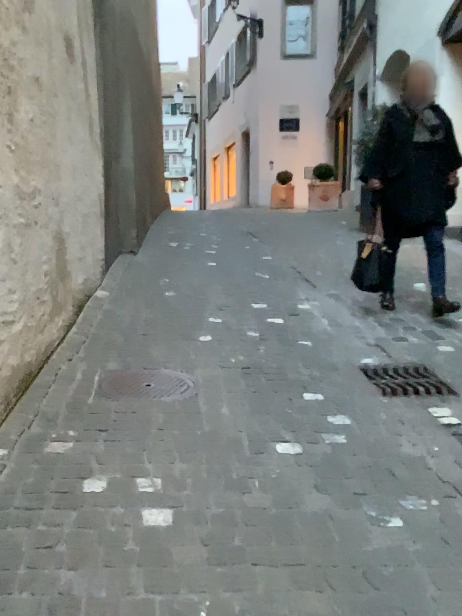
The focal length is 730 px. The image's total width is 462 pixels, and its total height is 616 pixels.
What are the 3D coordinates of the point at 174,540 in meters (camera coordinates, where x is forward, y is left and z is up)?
(2.12, 0.17, -0.68)

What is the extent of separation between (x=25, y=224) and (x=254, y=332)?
1658 millimetres

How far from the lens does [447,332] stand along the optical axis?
462 cm

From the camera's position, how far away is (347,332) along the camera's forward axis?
4583 mm

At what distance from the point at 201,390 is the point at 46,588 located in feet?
5.38

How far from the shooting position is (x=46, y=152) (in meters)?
3.90

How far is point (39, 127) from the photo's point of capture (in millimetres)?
3760

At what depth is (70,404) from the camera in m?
3.17

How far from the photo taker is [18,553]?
2.00 metres

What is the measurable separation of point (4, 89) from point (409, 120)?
9.26 ft

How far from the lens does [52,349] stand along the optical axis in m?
3.94

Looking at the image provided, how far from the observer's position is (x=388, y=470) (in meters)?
2.66

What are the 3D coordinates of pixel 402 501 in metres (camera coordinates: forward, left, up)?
(2.43, -0.57, -0.64)

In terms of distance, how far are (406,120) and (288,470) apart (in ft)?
10.2

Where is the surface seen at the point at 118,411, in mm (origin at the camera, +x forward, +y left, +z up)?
(3119, 481, -445)

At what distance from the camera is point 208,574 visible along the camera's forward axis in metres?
1.95
